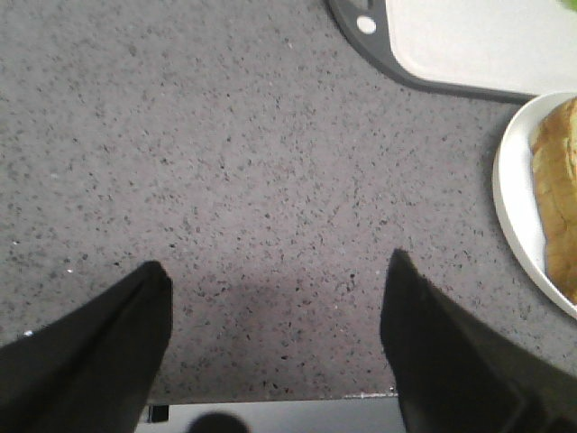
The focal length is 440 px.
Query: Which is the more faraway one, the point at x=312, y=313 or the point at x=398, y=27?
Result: the point at x=398, y=27
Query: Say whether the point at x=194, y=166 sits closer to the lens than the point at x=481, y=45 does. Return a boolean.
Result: true
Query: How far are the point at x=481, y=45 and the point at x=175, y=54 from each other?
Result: 23.0 centimetres
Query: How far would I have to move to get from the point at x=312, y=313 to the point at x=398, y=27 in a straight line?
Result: 22.1 centimetres
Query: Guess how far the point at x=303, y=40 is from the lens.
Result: 31.4 centimetres
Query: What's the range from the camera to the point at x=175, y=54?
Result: 28.5 centimetres
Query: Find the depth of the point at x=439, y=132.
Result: 30.8 centimetres
